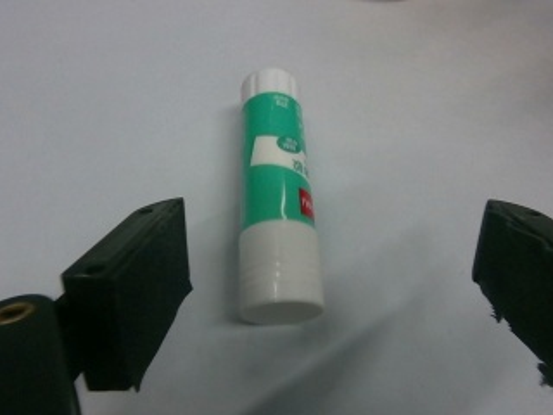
Depth estimate for the green-and-white glue stick at 279,199, please. A rough figure will do.
0.12 m.
Tell me the distance between the camera and point 182,166. A rough figure will do.
0.15 m.
If I drew a straight line from the green-and-white glue stick at 279,199 to point 182,166, how long would it be? A rough figure will do.
0.05 m.
I want to know how far point 367,121 is from the camera. A rough figure will do.
0.17 m.
Roughly how far is point 462,197 from point 436,225 in the actual scene? A rough figure will do.
0.02 m.
Estimate depth: point 171,108. A rough figure will do.
0.17 m.
What's the distance from my viewpoint to point 360,291? A rough figure will do.
0.13 m.
please estimate depth for point 462,197
A rough figure will do.
0.16 m.
